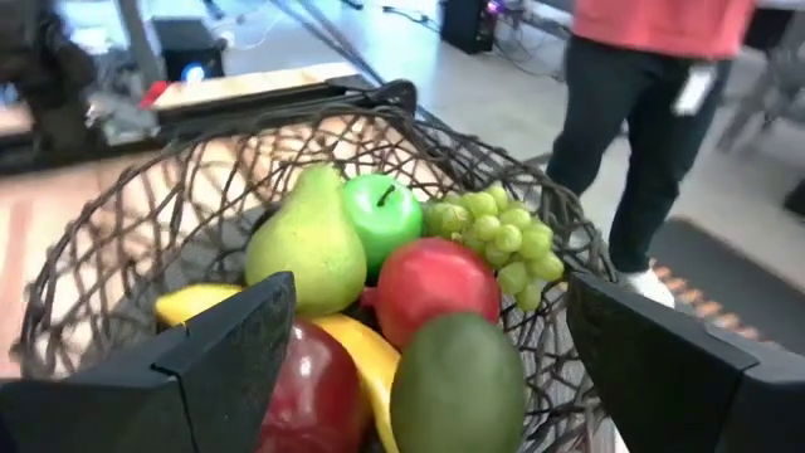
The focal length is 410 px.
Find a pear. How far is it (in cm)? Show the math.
Location: (306, 240)
Edge pixels: (275, 214), (364, 282)
Span in pixels = sqrt((364 - 275)**2 + (282 - 214)**2) = 112 px
Actual span ~ 6.8 cm
Distance = focal length * actual span / span in pixels = 410 * 6.8 / 112 = 24.9 cm
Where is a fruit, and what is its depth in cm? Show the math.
Location: (459, 385)
Edge pixels: (394, 382), (523, 382)
Span in pixels = 523 - 394 = 129 px
Actual span ~ 6.0 cm
Distance = focal length * actual span / span in pixels = 410 * 6.0 / 129 = 19.1 cm
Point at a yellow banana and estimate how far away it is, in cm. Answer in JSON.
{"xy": [375, 356], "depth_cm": 24.0}
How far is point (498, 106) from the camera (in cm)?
259.6
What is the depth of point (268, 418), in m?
0.187
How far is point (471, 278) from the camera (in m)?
0.247
